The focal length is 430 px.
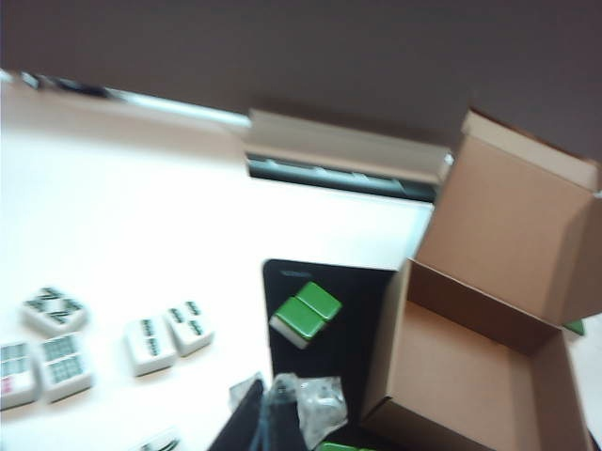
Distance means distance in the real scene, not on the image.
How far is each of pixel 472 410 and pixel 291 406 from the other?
0.424 m

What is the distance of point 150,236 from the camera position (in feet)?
1.576

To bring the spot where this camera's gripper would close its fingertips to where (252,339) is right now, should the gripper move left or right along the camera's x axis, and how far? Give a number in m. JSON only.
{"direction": "left", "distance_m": 0.047}

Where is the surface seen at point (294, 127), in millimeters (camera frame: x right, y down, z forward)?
(-23, -158, 678)

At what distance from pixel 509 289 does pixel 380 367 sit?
200 mm

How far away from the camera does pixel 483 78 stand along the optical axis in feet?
2.280

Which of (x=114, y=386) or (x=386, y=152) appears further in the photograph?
(x=386, y=152)

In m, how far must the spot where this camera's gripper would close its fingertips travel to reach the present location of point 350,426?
0.333

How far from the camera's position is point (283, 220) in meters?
0.573

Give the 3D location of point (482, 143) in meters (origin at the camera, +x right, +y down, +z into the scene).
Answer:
(0.221, -0.107, 0.547)

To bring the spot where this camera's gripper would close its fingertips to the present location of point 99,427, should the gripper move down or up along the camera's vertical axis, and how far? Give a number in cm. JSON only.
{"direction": "down", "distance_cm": 11.6}

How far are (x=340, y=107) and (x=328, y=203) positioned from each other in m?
0.178

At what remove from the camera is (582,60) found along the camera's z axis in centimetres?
69.1

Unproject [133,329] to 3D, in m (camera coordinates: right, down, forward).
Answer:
(-0.152, 0.089, 0.371)

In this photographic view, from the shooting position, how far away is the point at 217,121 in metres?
0.699

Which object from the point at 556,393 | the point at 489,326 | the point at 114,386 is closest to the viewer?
the point at 114,386

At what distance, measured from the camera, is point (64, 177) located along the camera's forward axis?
504mm

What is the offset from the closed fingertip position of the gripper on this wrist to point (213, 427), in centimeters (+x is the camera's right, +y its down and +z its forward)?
(-6.9, 12.8, 26.0)

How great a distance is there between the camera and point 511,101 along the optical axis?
2.423ft

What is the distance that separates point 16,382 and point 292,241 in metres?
0.318

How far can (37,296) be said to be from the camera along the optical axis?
36.5 cm

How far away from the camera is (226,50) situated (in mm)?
606

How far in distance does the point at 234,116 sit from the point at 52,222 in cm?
36.0

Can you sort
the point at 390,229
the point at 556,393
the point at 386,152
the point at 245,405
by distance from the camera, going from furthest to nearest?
the point at 386,152 > the point at 390,229 > the point at 556,393 > the point at 245,405

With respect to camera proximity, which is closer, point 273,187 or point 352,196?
point 273,187

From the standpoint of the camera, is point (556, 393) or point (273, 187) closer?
point (556, 393)

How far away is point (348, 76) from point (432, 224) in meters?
0.288
